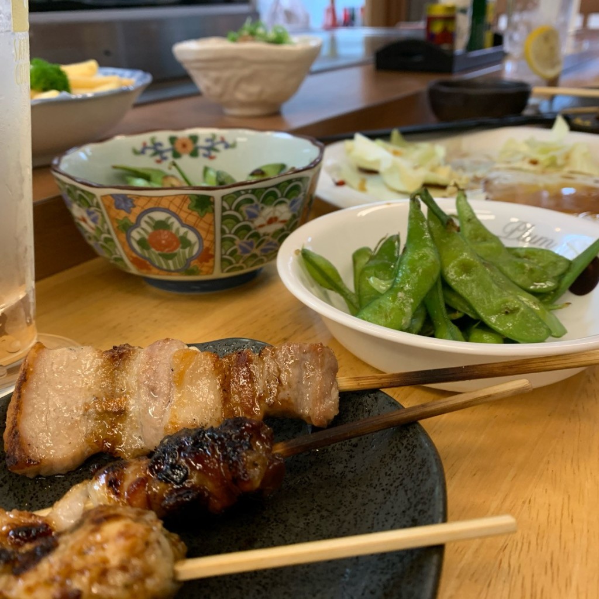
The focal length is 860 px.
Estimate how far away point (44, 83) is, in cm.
44.5
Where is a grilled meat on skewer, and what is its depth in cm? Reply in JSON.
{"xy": [154, 396], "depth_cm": 26.8}
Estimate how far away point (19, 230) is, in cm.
30.6
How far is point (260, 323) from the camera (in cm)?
36.2
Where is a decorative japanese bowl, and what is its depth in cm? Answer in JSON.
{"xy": [193, 212], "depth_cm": 34.0}
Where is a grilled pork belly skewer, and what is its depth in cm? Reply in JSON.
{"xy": [232, 463], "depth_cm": 23.7}
